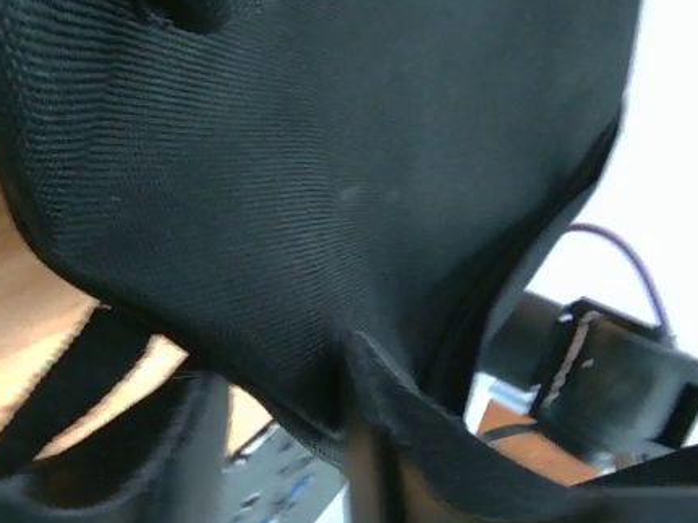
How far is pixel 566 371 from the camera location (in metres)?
0.41

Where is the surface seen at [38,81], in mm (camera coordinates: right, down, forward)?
(-38, -22, 82)

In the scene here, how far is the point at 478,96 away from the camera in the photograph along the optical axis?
0.692 feet

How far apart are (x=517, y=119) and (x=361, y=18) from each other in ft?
0.31

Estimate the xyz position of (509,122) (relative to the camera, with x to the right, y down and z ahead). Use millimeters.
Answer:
(51, -45, 231)

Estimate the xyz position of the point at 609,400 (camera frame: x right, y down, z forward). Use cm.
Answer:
(14.4, 7.7, 40.1)

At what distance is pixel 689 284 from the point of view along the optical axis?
27.36 inches

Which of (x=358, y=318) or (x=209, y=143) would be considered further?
(x=358, y=318)

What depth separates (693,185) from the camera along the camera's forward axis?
0.66 metres

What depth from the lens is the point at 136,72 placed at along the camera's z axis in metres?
0.10

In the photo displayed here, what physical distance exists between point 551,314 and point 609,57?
0.20m

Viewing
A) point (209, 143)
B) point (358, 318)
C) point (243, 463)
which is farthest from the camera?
point (243, 463)

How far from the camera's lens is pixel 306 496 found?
0.36 meters

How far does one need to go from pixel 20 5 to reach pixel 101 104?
0.02 meters

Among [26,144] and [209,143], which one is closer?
[26,144]

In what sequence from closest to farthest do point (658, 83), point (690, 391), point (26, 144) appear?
point (26, 144) < point (690, 391) < point (658, 83)

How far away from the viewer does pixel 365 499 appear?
0.313 ft

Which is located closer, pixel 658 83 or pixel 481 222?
pixel 481 222

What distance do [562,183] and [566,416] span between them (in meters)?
0.18

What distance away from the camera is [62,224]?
95 millimetres

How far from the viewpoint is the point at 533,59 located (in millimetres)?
232

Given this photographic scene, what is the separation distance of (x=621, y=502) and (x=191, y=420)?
6.9cm

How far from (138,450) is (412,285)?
5.26 inches
